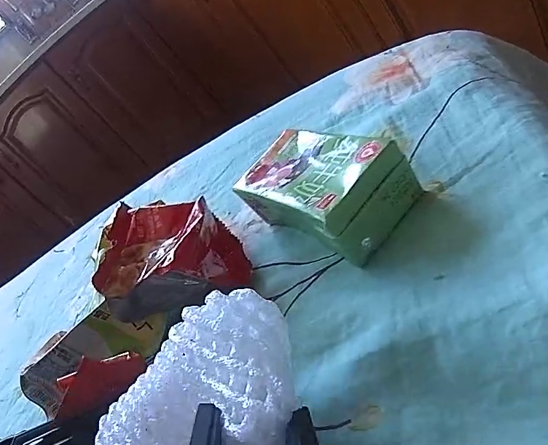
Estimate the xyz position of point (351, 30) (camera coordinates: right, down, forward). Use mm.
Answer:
(168, -418, 897)

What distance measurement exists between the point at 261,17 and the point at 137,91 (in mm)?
624

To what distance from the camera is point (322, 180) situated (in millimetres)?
195

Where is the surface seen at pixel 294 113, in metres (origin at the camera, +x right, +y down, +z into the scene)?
(0.016, -0.084, 0.338)

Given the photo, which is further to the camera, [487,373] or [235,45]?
[235,45]

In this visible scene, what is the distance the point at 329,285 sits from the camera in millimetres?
188

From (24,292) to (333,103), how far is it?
1.343 feet

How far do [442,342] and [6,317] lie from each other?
496mm

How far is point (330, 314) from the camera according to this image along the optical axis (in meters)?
0.175

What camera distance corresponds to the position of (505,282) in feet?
0.442

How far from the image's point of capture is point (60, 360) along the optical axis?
0.771 ft

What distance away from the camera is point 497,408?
4.26 inches

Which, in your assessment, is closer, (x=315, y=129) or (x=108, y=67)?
(x=315, y=129)

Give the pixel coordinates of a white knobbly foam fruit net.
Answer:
(224, 355)

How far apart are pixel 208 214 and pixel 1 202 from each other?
4.603 feet

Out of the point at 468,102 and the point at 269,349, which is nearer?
the point at 269,349

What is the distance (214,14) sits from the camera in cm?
117.4

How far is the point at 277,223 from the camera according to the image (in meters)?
0.242
